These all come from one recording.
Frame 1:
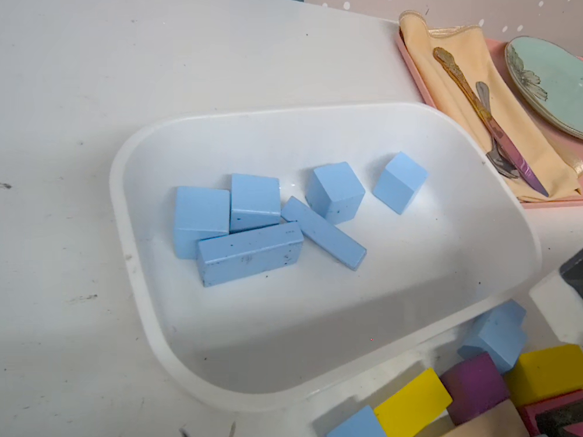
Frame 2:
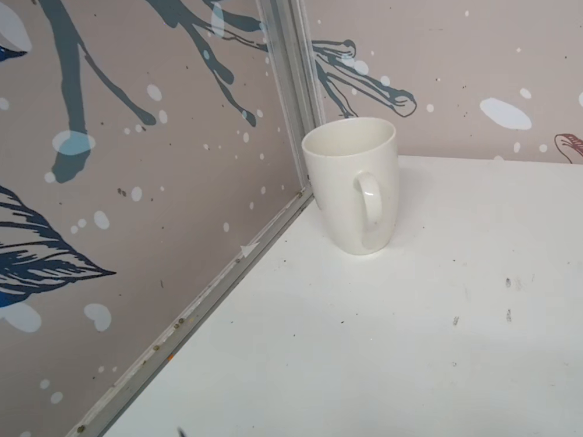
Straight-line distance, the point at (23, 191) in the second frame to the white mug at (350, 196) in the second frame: 23.3 centimeters.
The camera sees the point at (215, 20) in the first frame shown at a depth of 42.0 centimeters.
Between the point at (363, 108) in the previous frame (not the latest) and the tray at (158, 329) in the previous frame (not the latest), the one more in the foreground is the tray at (158, 329) in the previous frame (not the latest).
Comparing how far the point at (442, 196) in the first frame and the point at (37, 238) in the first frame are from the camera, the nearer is the point at (37, 238) in the first frame.
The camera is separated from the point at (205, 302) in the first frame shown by 24.9 centimeters.
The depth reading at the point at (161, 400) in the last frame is 29.3 centimeters.
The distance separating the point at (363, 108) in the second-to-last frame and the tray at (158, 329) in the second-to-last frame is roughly 19.7 centimeters.
